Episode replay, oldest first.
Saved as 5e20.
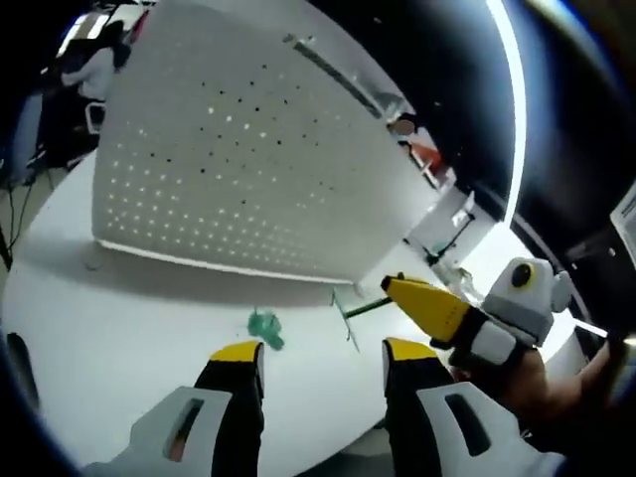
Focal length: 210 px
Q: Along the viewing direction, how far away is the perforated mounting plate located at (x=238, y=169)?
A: Depth: 26.1 centimeters.
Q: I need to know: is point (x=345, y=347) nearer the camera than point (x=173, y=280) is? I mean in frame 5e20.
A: nope
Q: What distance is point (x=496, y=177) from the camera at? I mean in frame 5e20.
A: The camera is 302.8 centimeters from point (x=496, y=177).
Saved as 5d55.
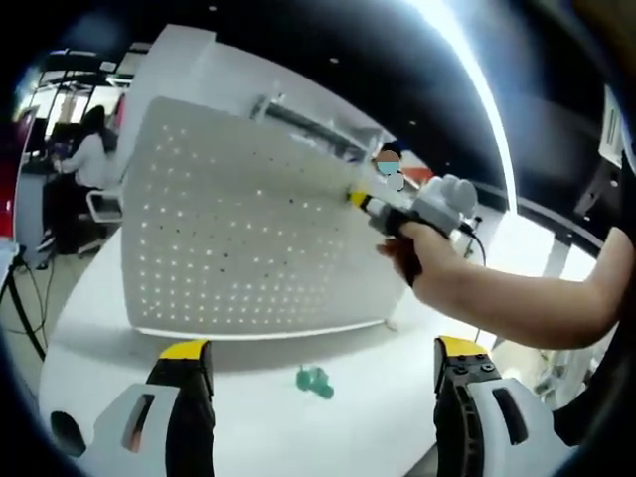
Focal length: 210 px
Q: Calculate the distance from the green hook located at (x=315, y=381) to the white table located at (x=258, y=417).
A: About 13.5 centimeters.
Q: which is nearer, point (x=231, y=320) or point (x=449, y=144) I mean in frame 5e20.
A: Looks like point (x=231, y=320).
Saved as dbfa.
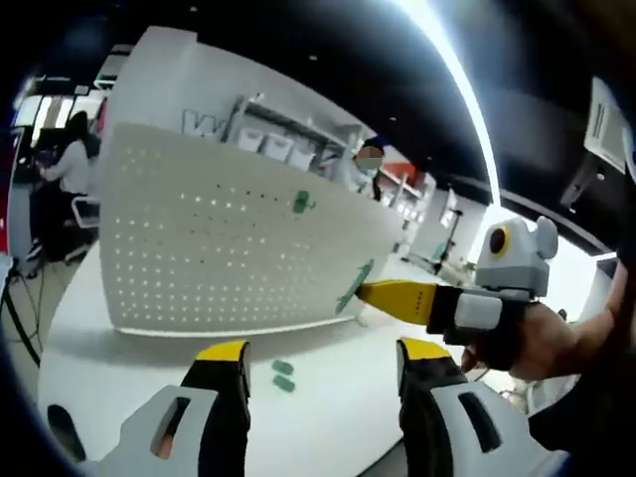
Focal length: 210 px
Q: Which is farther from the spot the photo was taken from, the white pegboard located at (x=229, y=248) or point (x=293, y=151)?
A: It would be point (x=293, y=151).
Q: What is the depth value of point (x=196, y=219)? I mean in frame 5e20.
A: About 28.1 centimeters.
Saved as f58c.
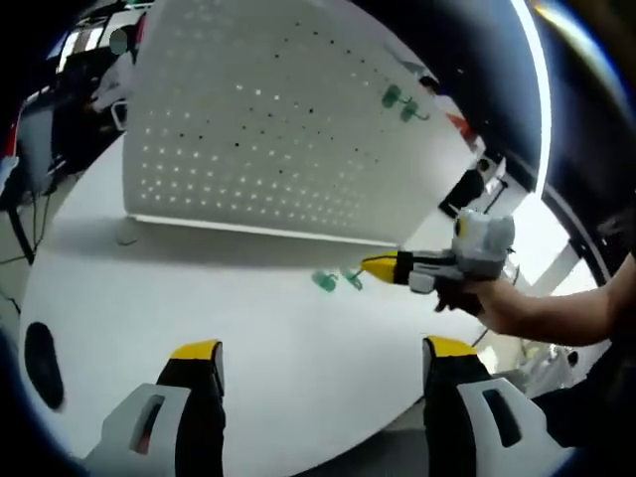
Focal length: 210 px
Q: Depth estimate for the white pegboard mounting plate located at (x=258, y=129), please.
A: Somewhere near 24.2 centimeters.
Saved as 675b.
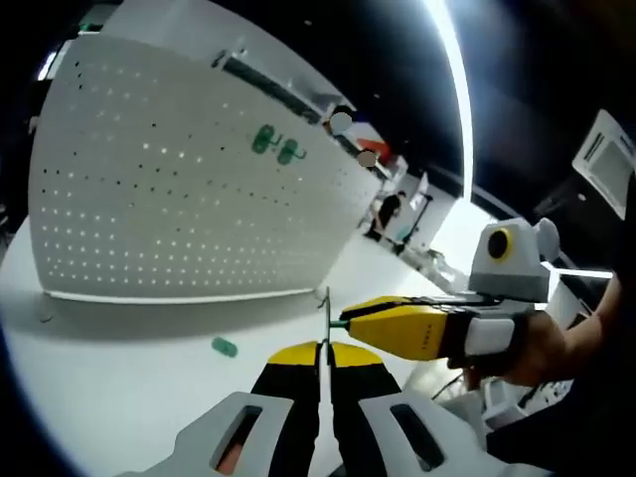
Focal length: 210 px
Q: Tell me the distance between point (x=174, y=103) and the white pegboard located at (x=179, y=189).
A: Around 11.4 centimeters, point to point.
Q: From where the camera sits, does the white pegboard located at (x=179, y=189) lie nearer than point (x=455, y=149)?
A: yep
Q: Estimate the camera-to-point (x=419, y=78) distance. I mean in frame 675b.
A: It's 188.7 centimeters away.
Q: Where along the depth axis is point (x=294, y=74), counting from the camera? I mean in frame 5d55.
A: The depth is 221.1 centimeters.
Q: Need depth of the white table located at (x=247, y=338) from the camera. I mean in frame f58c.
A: Maybe 23.3 centimeters.
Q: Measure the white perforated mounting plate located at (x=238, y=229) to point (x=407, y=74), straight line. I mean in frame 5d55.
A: Somewhere around 282.9 centimeters.
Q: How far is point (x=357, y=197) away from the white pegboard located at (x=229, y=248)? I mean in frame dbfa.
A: 29.1 centimeters or so.
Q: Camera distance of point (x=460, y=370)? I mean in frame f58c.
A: About 6.5 centimeters from the camera.
